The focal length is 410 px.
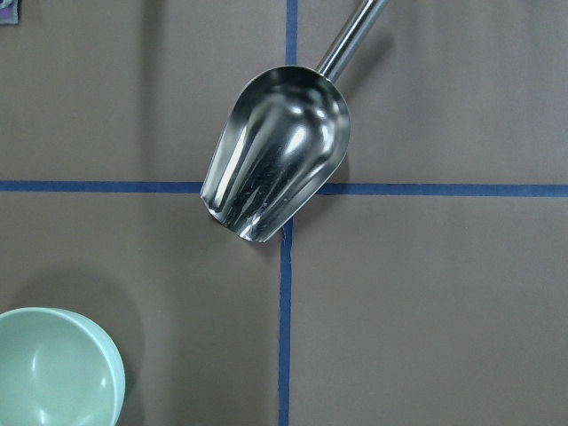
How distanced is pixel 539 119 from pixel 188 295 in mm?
339

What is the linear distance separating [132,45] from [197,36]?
0.203ft

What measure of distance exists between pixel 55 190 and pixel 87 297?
0.342 feet

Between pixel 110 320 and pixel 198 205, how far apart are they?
0.437 ft

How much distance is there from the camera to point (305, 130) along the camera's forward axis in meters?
0.339

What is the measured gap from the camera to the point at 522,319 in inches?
13.49

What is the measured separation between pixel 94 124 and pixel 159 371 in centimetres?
23.4

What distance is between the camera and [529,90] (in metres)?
0.349

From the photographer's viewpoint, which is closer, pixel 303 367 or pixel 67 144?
pixel 303 367

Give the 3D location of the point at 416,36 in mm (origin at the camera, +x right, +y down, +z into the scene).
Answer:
(115, -153, 358)

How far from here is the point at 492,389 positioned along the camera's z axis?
1.123 feet

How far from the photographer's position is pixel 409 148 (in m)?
0.355

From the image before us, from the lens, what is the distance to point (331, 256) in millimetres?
358

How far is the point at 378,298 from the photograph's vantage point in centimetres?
35.3

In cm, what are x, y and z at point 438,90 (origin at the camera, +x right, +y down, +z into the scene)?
(13.3, -10.5, 35.5)

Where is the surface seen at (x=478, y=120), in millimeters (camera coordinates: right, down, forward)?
(166, -78, 351)

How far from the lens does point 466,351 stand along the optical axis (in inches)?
13.60

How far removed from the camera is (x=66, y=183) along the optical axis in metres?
0.381

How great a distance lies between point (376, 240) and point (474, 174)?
100mm

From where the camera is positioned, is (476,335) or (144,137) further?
(144,137)

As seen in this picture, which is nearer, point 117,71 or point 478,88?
point 478,88
